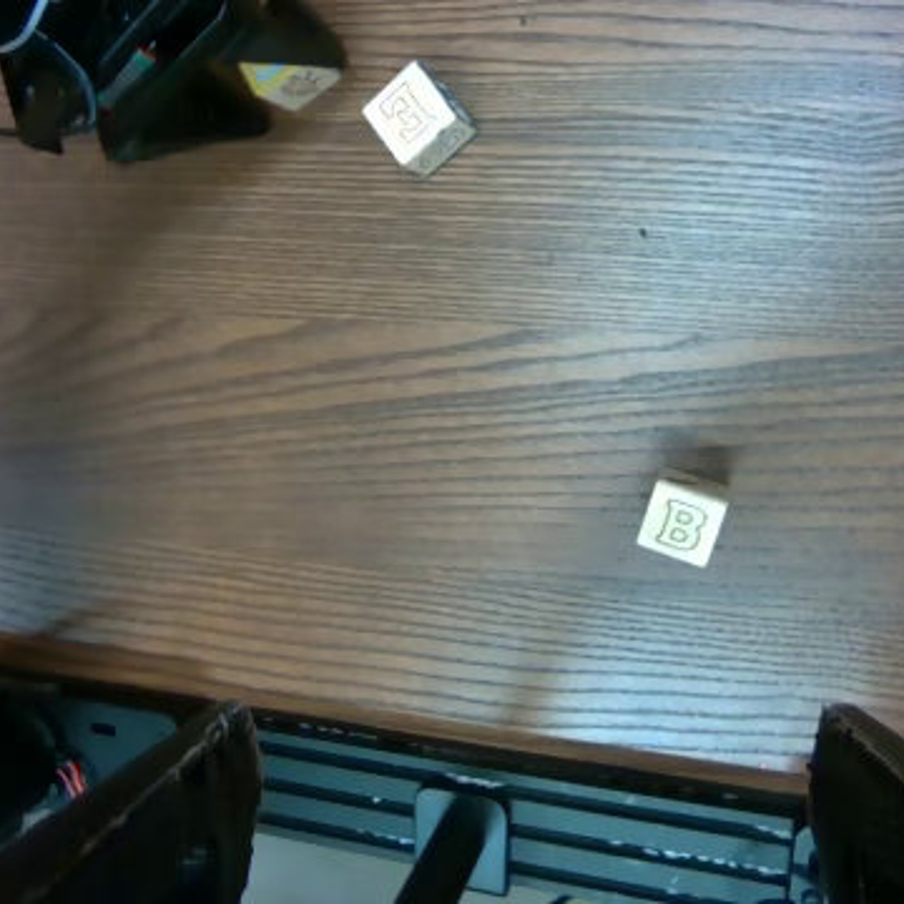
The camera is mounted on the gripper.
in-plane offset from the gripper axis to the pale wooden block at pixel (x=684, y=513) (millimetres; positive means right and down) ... [61, 90]
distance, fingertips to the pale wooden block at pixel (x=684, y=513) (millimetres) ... 245
